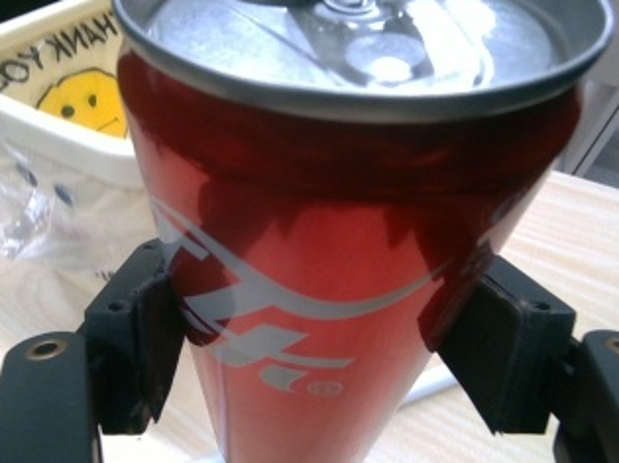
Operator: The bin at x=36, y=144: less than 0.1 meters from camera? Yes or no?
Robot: no
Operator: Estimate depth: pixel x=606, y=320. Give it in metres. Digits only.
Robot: 0.310
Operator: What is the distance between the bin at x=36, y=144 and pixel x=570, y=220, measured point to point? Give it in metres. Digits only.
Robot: 0.399
